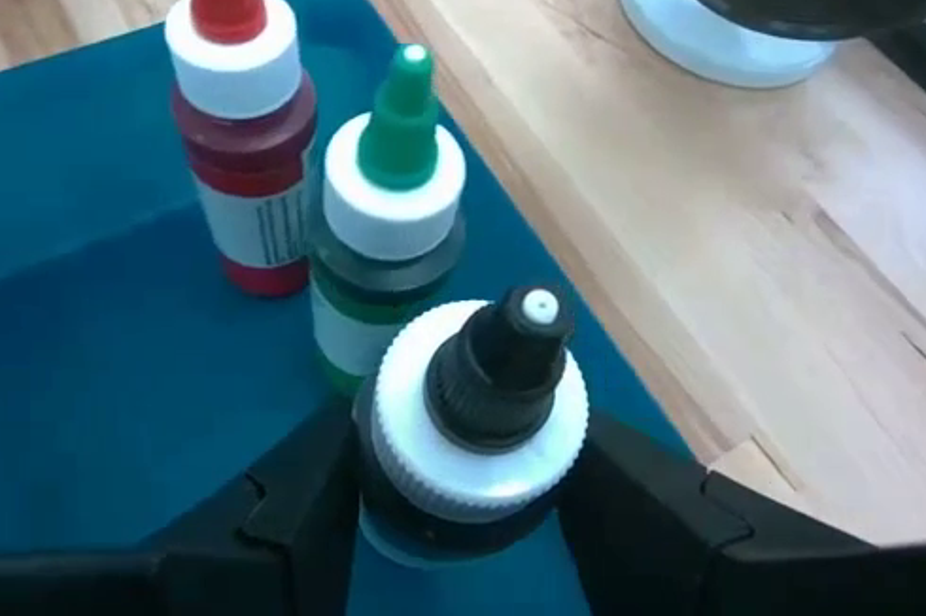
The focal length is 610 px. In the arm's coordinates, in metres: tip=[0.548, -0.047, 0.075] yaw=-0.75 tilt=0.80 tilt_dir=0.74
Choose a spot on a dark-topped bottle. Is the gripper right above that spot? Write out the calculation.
Dark-topped bottle: pixel (479, 407)
Where the gripper would land: (454, 416)
Offset right in the image ≈ -0.003 m
Offset up in the image ≈ -0.008 m
Image right, in the arm's axes = (cos(yaw), sin(yaw)) = (cos(-0.75), sin(-0.75)) = (0.732, -0.682)
Image up, in the arm's axes = (-sin(yaw), cos(yaw)) = (0.682, 0.732)
Move = offset right × image right + offset up × image up = -0.003 × (0.732, -0.682) + (-0.008) × (0.682, 0.732) = (-0.008, -0.004) m
Target = tip + move = (0.548, -0.047) + (-0.008, -0.004) = (0.540, -0.051) m
Length of the move = √((-0.008)² + (-0.004)²) = 0.009 m
Lined up (within 0.02 m)? 0.009 < 0.02, so yes
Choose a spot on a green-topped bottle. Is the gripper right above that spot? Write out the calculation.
Green-topped bottle: pixel (394, 205)
Where the gripper would land: (454, 416)
Offset right in the image ≈ -0.012 m
Offset up in the image ≈ 0.035 m
Image right, in the arm's axes = (cos(yaw), sin(yaw)) = (cos(-0.75), sin(-0.75)) = (0.732, -0.682)
Image up, in the arm's axes = (-sin(yaw), cos(yaw)) = (0.682, 0.732)
Move = offset right × image right + offset up × image up = -0.012 × (0.732, -0.682) + 0.035 × (0.682, 0.732) = (0.015, 0.034) m
Target = tip + move = (0.548, -0.047) + (0.015, 0.034) = (0.563, -0.013) m
Length of the move = √(0.015² + 0.034²) = 0.037 m
Lined up (within 0.02 m)? 0.037 ≥ 0.02, so no
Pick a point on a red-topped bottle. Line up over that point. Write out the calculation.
Red-topped bottle: pixel (235, 129)
Where the gripper would land: (454, 416)
Offset right in the image ≈ -0.046 m
Offset up in the image ≈ 0.064 m
Image right, in the arm's axes = (cos(yaw), sin(yaw)) = (cos(-0.75), sin(-0.75)) = (0.732, -0.682)
Image up, in the arm's axes = (-sin(yaw), cos(yaw)) = (0.682, 0.732)
Move = offset right × image right + offset up × image up = -0.046 × (0.732, -0.682) + 0.064 × (0.682, 0.732) = (0.010, 0.078) m
Target = tip + move = (0.548, -0.047) + (0.010, 0.078) = (0.558, 0.031) m
Length of the move = √(0.010² + 0.078²) = 0.079 m
Lined up already (within 0.02 m)? 0.079 ≥ 0.02, so no
